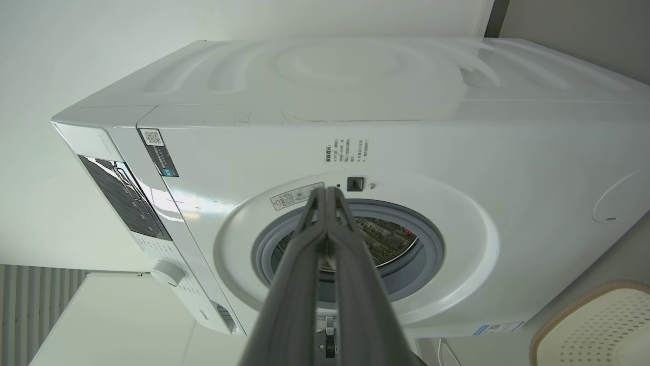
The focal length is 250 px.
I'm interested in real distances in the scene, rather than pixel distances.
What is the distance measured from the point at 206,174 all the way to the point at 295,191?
114 mm

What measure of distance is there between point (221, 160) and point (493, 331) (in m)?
0.781

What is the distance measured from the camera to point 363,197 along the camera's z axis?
0.354 meters

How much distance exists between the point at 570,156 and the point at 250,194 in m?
0.395

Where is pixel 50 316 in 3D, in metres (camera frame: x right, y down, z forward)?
(-1.659, 0.834, 1.395)

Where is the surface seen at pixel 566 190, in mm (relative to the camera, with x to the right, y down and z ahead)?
(325, 16, 319)

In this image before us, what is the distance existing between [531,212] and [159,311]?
1.780 m

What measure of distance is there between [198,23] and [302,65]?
1.571ft

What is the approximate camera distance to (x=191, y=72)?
0.395 m

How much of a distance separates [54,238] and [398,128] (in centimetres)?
185.7

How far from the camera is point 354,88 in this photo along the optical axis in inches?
13.28

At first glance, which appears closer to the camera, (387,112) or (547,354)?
(387,112)

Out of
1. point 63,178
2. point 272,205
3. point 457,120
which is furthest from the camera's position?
point 63,178

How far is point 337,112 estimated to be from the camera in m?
0.277

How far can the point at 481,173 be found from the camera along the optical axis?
298mm

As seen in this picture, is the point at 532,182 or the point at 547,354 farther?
the point at 547,354

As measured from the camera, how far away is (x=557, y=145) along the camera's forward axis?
0.906 ft

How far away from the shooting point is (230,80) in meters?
0.369

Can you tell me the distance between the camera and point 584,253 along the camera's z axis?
16.29 inches

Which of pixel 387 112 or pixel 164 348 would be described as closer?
pixel 387 112

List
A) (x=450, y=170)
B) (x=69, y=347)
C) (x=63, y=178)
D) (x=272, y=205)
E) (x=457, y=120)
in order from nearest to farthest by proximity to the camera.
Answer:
(x=457, y=120), (x=450, y=170), (x=272, y=205), (x=63, y=178), (x=69, y=347)

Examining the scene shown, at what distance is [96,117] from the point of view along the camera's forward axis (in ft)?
0.907

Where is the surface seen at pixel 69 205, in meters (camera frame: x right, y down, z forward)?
(-1.201, 0.125, 1.128)
